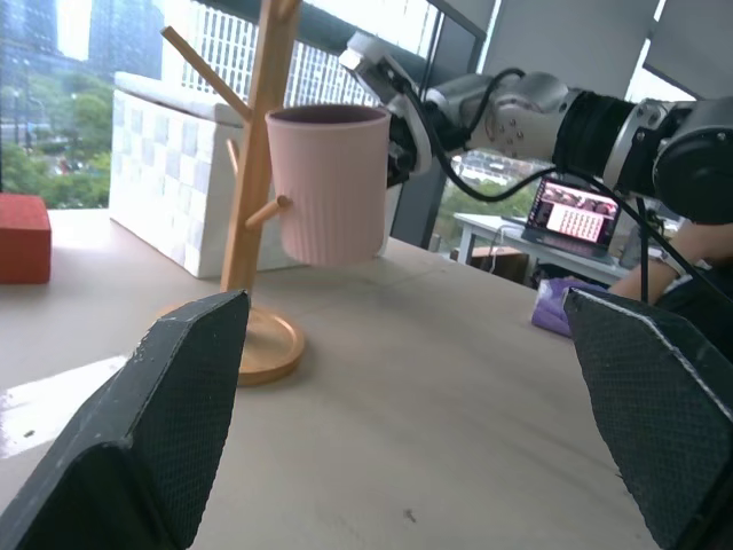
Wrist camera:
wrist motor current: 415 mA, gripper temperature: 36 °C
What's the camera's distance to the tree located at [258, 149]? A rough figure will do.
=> approx. 32 centimetres
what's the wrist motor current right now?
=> the wrist motor current is 415 mA.
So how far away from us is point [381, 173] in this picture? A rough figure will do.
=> approx. 32 centimetres
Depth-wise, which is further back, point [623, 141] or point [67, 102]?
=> point [67, 102]
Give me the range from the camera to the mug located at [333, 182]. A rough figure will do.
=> approx. 30 centimetres
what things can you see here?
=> there's a pink mug, a wooden stand with pegs, a white and grey checkered box, a red block, a robot arm, a purple item, a laptop and part of a person.
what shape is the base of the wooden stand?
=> round, like a disc
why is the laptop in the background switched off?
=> it isn't off, the laptop's screen is lit up.
